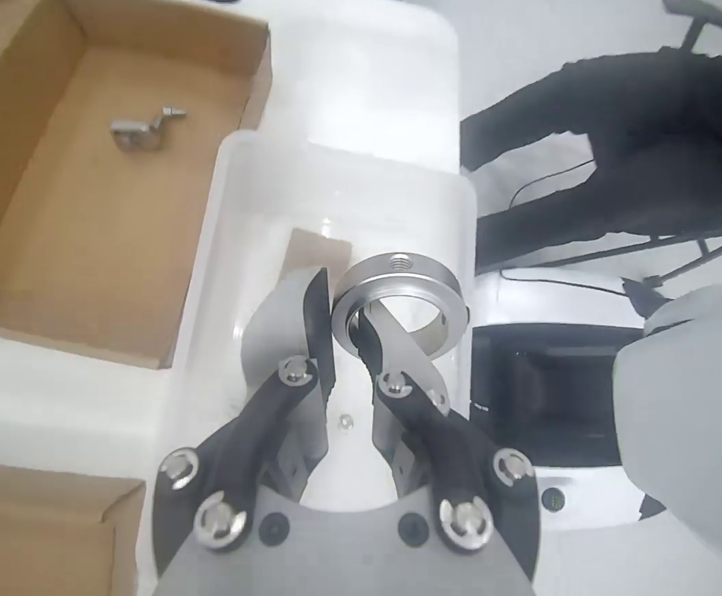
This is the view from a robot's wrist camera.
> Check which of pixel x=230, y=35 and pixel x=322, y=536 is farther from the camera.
The farther one is pixel x=230, y=35.
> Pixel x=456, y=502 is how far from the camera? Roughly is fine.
It's about 6 centimetres away.
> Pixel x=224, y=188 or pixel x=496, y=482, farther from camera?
Pixel x=224, y=188 is the more distant one.
